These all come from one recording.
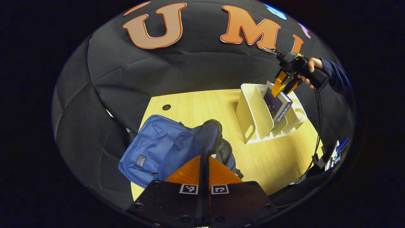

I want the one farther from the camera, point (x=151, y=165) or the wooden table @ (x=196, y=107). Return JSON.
{"estimate": "wooden table @ (x=196, y=107)"}
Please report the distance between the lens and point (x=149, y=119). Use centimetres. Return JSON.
{"estimate_cm": 39.3}
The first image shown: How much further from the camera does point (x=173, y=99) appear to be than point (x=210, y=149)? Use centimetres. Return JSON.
{"estimate_cm": 53.3}
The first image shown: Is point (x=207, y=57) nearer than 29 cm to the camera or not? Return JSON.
{"estimate": false}
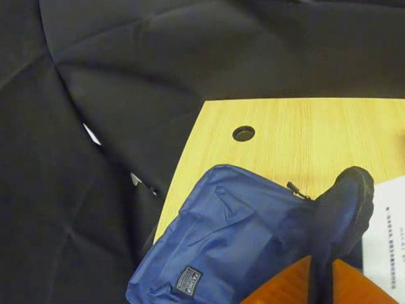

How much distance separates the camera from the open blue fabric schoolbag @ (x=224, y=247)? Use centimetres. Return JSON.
{"estimate_cm": 37.2}
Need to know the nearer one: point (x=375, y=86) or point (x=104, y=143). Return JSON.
{"estimate": "point (x=375, y=86)"}
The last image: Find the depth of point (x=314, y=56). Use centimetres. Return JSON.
{"estimate_cm": 55.2}
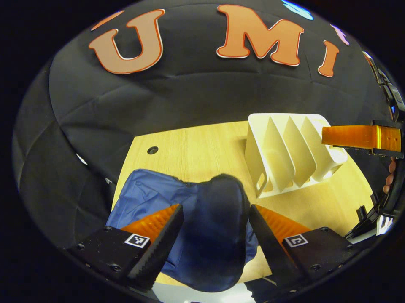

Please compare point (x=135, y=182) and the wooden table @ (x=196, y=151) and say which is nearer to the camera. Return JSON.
{"estimate": "point (x=135, y=182)"}
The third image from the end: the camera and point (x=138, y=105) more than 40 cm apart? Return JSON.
{"estimate": true}
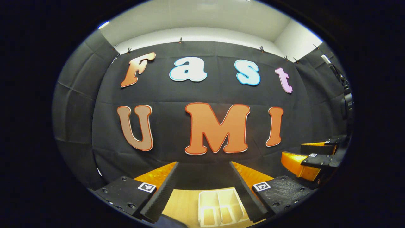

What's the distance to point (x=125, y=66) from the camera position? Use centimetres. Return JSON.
{"estimate_cm": 58.8}
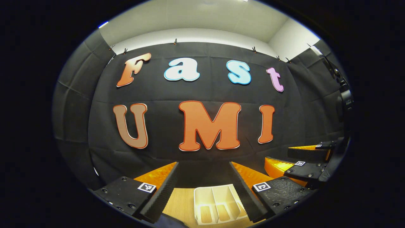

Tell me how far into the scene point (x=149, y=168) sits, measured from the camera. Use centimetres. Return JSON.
{"estimate_cm": 55.1}
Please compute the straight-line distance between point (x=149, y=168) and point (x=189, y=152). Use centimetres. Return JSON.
{"estimate_cm": 32.8}
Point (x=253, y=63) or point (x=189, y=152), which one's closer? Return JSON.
{"estimate": "point (x=189, y=152)"}
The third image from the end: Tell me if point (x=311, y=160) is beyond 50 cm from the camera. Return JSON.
{"estimate": false}
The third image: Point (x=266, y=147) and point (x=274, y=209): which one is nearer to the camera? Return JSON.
{"estimate": "point (x=274, y=209)"}
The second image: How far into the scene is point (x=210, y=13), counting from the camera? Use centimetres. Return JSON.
{"estimate_cm": 52.2}
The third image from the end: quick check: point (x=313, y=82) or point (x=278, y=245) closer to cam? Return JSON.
{"estimate": "point (x=278, y=245)"}
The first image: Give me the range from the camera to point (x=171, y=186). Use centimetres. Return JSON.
{"estimate_cm": 6.1}
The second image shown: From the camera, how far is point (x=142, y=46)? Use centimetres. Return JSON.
{"estimate_cm": 61.5}
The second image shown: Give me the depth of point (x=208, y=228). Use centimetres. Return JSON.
{"estimate_cm": 39.9}
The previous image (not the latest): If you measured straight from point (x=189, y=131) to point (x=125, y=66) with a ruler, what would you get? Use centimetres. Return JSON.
{"estimate_cm": 83.7}
